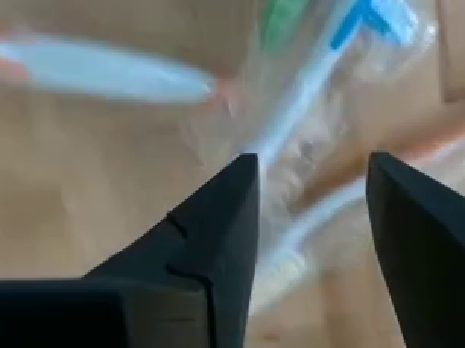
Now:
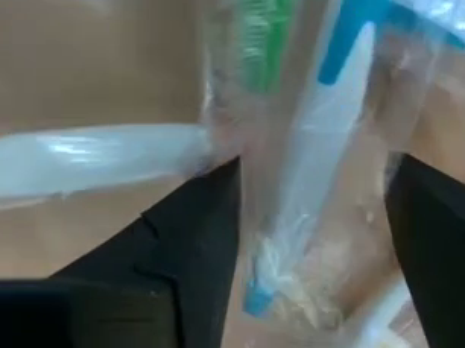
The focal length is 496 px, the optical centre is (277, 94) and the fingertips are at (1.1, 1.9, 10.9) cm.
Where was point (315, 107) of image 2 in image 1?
[320, 62]
